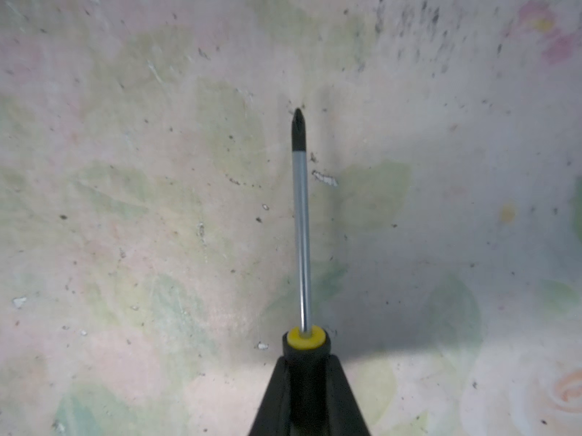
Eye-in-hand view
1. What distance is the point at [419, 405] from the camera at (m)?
About 0.115 m.
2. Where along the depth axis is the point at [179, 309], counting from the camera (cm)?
About 11.3 cm.
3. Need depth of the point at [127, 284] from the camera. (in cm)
About 11.3 cm.
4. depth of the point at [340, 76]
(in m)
About 0.099 m.
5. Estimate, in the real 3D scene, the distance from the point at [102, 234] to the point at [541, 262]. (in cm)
About 19.5 cm.
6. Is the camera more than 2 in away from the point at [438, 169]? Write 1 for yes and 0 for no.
1
